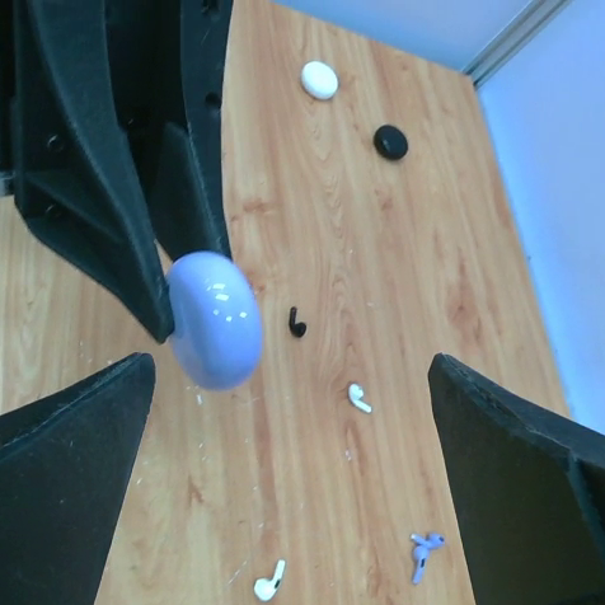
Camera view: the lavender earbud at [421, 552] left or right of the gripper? right
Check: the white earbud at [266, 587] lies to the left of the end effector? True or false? True
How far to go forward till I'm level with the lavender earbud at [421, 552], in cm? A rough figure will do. 4
